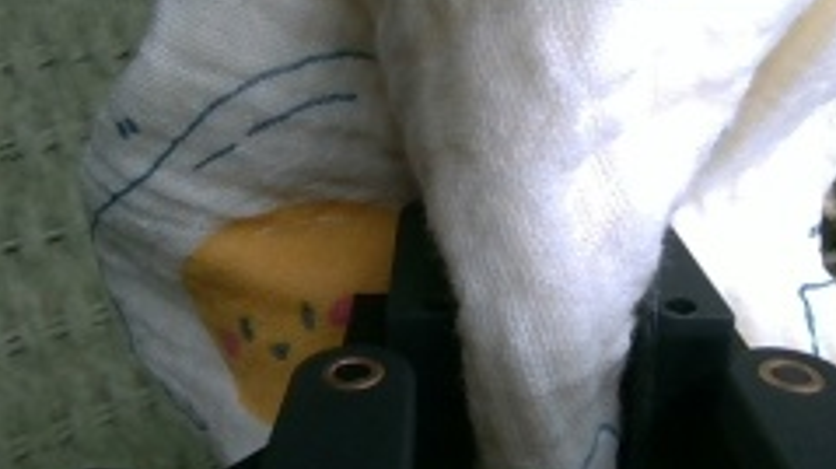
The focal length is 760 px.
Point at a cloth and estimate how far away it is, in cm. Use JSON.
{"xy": [564, 8], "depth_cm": 7.3}
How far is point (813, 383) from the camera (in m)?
0.07
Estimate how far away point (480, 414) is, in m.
0.08
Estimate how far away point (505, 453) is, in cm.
7.9
